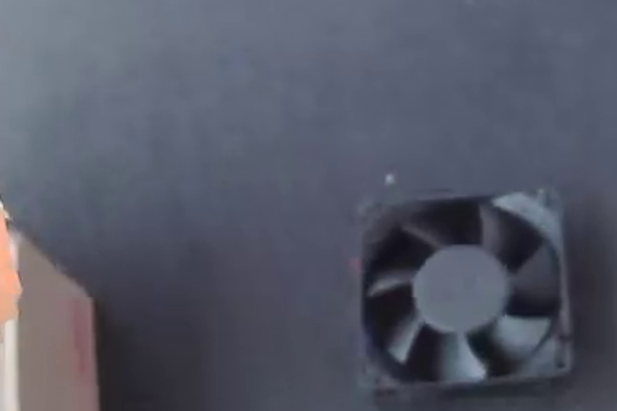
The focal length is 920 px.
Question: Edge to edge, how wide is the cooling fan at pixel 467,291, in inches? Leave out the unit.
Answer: 3.6

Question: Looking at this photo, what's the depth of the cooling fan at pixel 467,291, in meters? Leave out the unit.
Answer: 0.389

